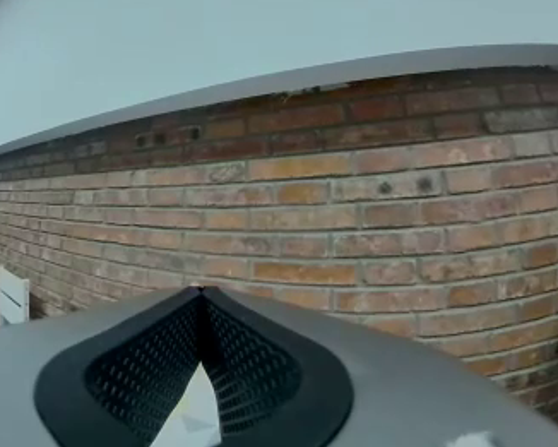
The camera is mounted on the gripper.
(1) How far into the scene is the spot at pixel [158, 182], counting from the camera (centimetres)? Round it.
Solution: 65 centimetres from the camera.
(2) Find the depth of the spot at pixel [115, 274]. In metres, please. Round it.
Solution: It's 0.70 metres away.
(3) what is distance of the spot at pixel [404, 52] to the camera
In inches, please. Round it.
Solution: About 15 inches.
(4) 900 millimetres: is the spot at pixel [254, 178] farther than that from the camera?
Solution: No
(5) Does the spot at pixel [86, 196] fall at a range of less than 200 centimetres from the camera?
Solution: Yes
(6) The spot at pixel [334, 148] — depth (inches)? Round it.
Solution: About 22 inches.
